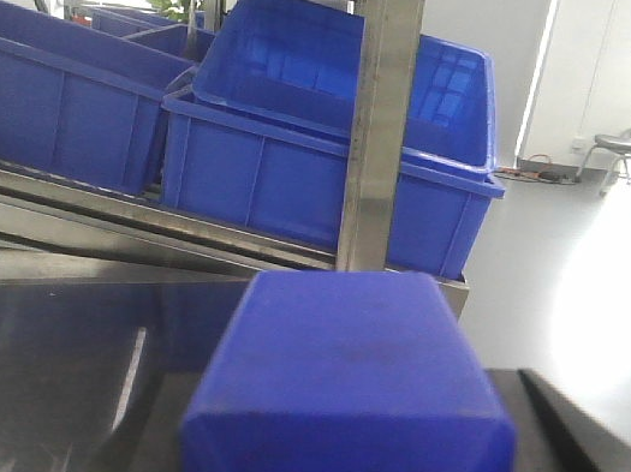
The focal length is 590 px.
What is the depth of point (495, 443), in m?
0.071
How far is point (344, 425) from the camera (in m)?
0.070
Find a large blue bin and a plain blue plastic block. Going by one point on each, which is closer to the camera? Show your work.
Large blue bin: at (284, 58), depth: about 106.6 cm
Plain blue plastic block: at (347, 431), depth: about 7.0 cm
Depths: 7.0 < 106.6
Closer to the camera: plain blue plastic block
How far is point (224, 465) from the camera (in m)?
0.069
